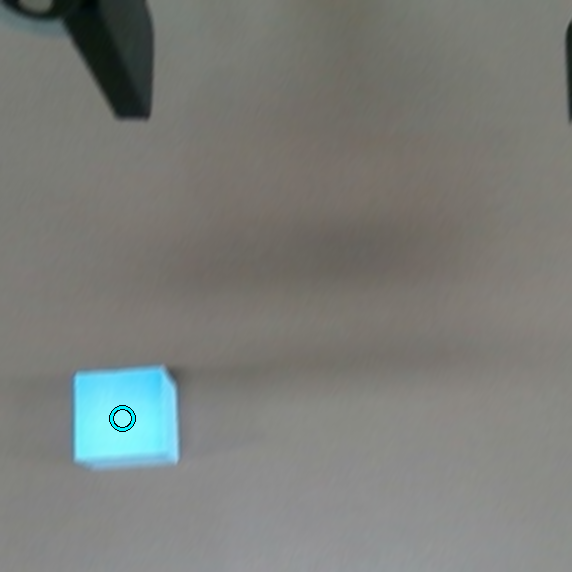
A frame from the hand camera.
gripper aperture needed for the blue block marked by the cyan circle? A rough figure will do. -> 3 in.
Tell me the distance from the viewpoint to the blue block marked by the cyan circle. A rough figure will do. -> 19 in.
